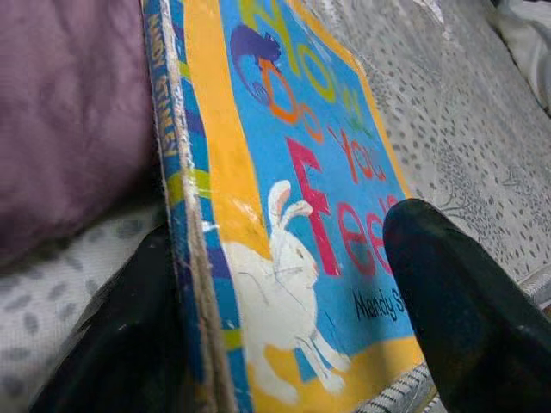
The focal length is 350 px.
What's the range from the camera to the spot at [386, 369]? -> I'd estimate 98 millimetres.
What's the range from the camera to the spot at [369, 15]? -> I'd estimate 283 millimetres.
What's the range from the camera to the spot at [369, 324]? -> I'd estimate 102 millimetres.
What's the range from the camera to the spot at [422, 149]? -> I'd estimate 231 millimetres.
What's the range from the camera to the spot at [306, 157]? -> I'd estimate 117 millimetres.
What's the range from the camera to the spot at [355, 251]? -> I'd estimate 114 millimetres.
